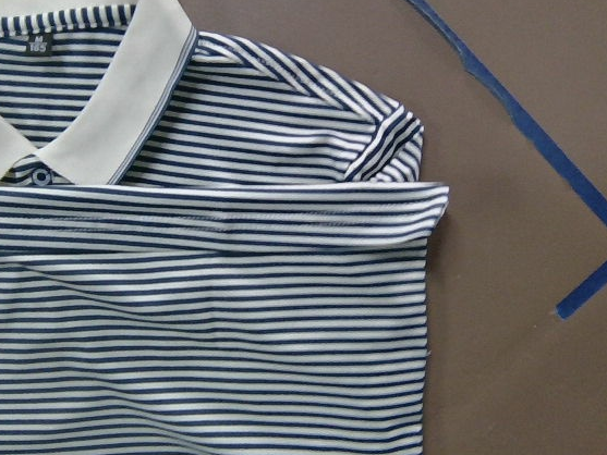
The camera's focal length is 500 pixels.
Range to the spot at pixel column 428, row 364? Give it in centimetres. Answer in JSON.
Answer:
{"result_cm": 29.7}
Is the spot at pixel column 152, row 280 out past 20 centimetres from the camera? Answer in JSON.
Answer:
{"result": true}
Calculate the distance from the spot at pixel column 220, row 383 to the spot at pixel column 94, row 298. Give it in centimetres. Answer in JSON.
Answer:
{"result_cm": 8.6}
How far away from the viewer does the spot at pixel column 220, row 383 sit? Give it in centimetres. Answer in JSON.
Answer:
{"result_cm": 29.2}
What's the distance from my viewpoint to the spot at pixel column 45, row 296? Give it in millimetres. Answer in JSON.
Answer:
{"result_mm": 284}
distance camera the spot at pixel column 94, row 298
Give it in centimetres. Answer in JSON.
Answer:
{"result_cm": 28.2}
